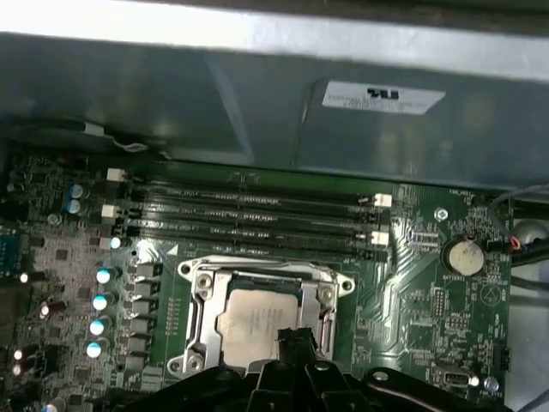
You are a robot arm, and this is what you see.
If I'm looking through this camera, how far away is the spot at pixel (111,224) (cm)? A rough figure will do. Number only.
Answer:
18
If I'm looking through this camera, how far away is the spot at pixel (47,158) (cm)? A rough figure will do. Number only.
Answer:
20
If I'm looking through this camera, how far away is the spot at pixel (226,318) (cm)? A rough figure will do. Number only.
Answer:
19
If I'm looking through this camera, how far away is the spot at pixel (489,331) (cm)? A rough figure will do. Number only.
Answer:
20
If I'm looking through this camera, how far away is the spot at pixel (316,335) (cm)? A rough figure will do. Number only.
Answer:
19
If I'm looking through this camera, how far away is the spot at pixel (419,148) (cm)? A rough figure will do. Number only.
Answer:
14
